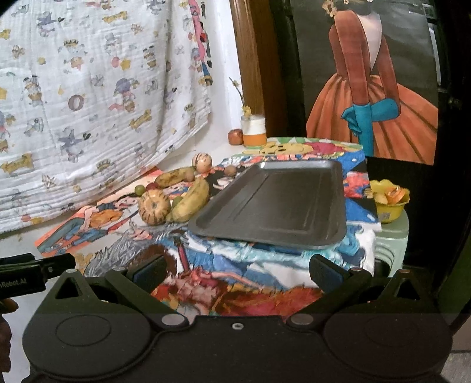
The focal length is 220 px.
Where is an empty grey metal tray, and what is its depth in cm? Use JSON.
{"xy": [274, 203], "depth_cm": 34.7}
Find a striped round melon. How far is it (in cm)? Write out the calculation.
Location: (154, 207)
Edges: (151, 189), (157, 225)
Apparent size = sqrt((157 - 151)^2 + (225 - 189)^2) = 36 px
True size ≈ 5.4 cm
Depth = focal length * true size / apparent size = 220 * 5.4 / 36 = 33.0 cm
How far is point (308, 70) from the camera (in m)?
0.771
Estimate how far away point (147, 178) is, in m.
0.533
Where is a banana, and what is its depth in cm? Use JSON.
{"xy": [191, 200], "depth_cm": 33.1}
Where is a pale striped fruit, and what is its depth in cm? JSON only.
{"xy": [202, 161], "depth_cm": 51.5}
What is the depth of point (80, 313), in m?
0.048
